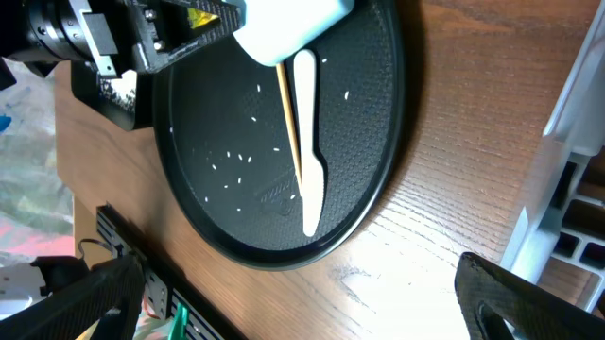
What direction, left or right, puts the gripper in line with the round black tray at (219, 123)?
Confirmed: left.
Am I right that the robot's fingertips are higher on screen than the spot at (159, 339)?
Yes.
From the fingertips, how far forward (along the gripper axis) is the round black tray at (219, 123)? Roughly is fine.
29 cm in the pointing direction.
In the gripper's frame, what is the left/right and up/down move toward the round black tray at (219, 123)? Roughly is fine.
It's 10 cm left and 3 cm down.
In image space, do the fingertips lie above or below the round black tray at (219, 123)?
The fingertips appear below the round black tray at (219, 123) in the image.
